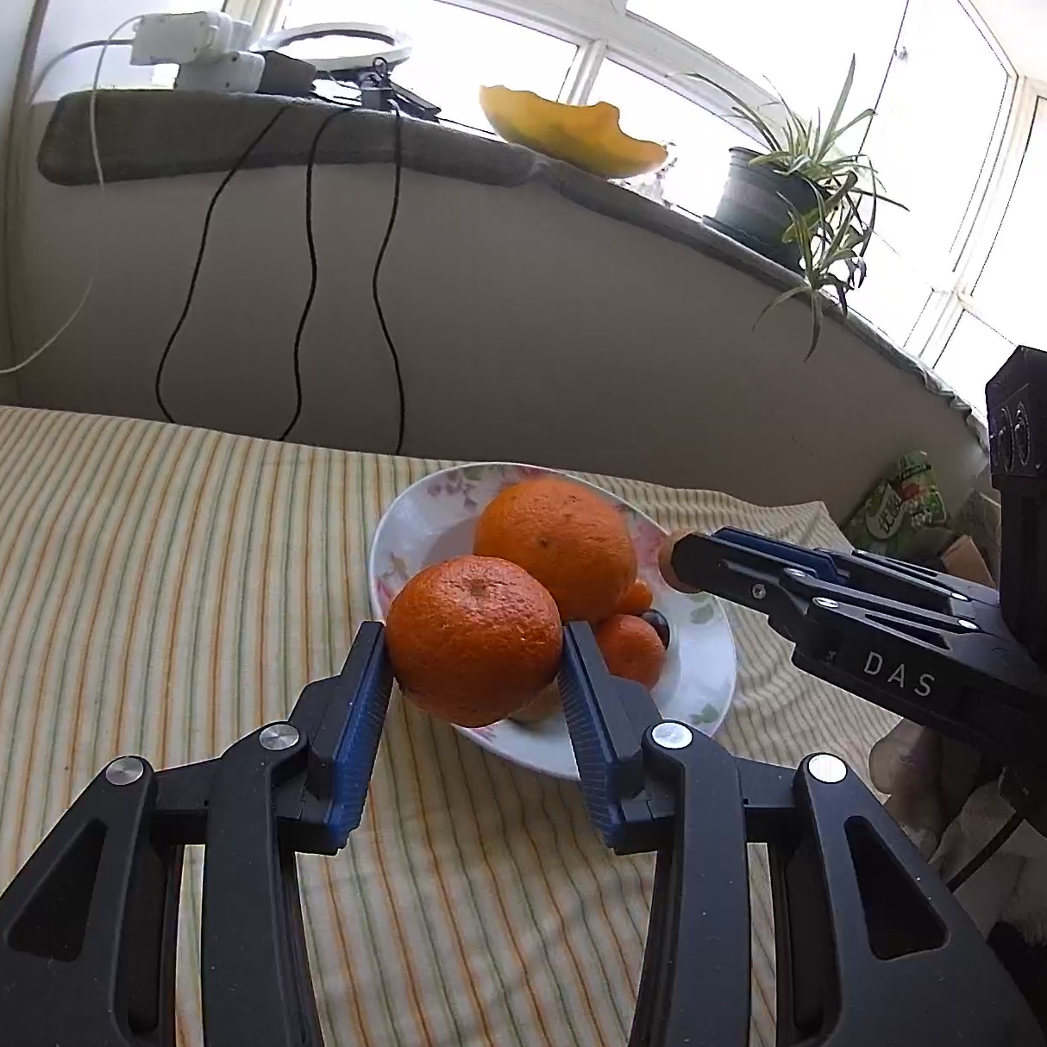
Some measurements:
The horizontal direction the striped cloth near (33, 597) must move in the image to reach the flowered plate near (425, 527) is right.
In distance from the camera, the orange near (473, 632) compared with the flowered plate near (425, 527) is closer.
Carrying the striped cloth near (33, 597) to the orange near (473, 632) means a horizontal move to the right in the frame.
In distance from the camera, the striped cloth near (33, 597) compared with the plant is closer.
